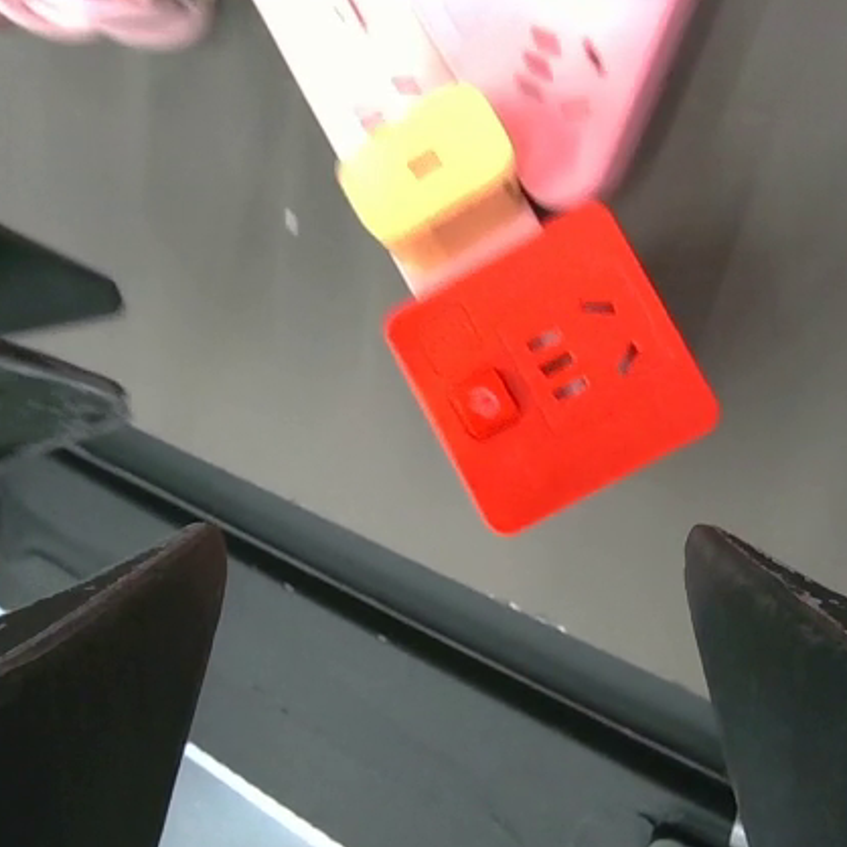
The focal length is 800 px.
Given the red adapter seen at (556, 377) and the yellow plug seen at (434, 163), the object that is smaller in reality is the yellow plug.
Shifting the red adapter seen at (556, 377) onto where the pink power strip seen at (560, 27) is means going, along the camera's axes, 0.5 centimeters right, 9.8 centimeters up and 3.3 centimeters forward.
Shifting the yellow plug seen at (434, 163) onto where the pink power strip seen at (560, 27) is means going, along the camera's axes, 3.3 centimeters right, 4.1 centimeters up and 1.2 centimeters forward.
